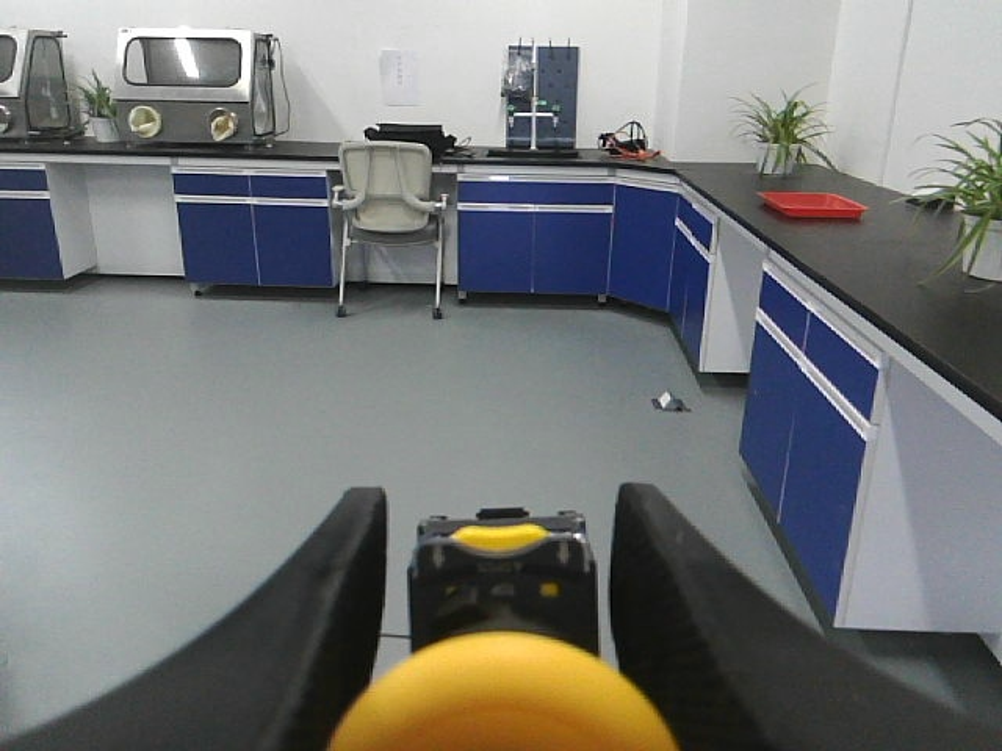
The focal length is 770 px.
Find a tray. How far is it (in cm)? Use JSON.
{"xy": [794, 204], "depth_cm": 252.1}
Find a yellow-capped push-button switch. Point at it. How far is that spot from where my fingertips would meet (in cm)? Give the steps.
Where the fingertips would meet: at (498, 543), depth: about 12.0 cm
Yellow-capped push-button switch: at (509, 538), depth: about 10.8 cm
Ahead = object depth - fingertip depth = 10.8 - 12.0 = -1.2 cm
Right of the fingertips: about 0.2 cm
Down from the fingertips: about -0.4 cm
Distance = sqrt(ahead^2 + right^2 + down^2) = sqrt((-1.2)^2 + 0.2^2 + (-0.4)^2) = 1.3 cm
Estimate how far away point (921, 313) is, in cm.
140.1
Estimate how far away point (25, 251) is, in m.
4.096
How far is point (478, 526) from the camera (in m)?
0.122
